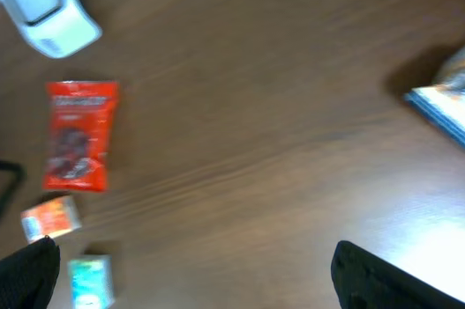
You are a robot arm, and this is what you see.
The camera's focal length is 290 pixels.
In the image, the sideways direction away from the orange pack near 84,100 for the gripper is right.
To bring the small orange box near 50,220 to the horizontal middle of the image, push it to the right.
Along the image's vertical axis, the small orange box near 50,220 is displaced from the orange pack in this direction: down.
